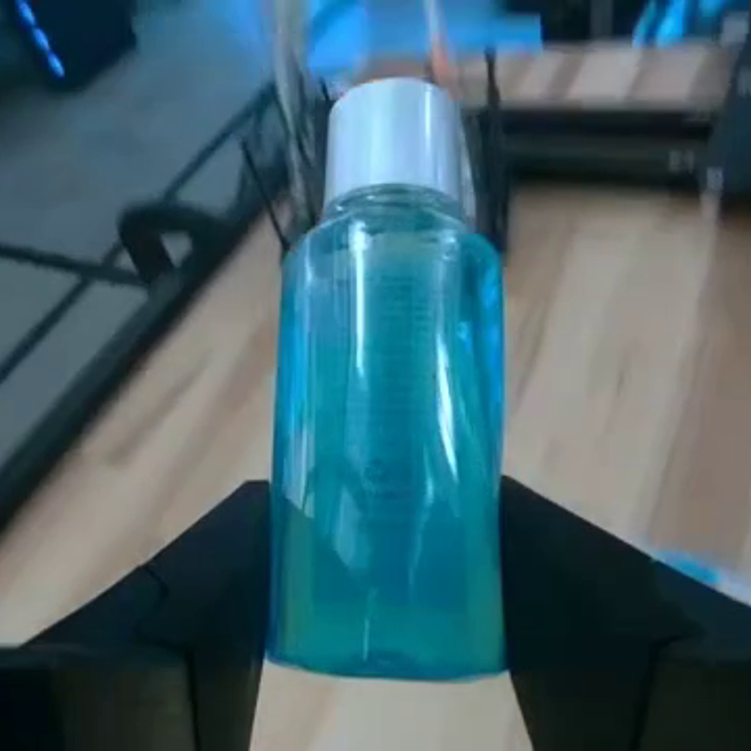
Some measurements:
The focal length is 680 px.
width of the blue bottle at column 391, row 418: 1.4 in
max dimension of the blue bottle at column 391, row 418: 3.5 in
